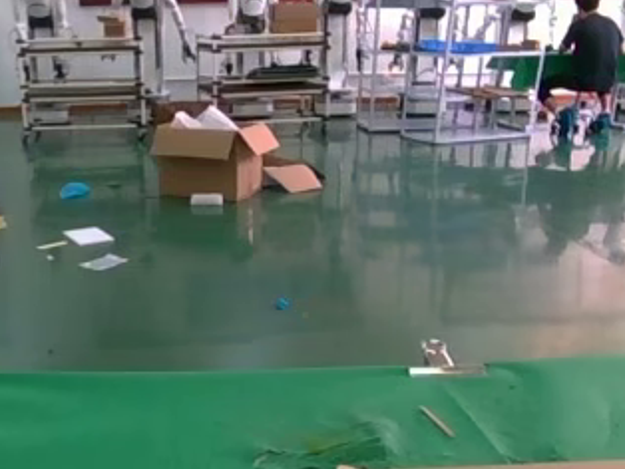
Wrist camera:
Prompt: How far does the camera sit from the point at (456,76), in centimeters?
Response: Around 575.6cm.

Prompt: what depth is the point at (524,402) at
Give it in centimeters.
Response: 79.8cm, roughly.

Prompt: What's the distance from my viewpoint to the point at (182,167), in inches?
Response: The point at (182,167) sits about 165.3in away.

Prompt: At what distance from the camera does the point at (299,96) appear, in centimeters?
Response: 581.9cm or so.

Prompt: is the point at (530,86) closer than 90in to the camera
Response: No.

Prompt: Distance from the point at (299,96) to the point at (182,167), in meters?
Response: It's about 1.842m.

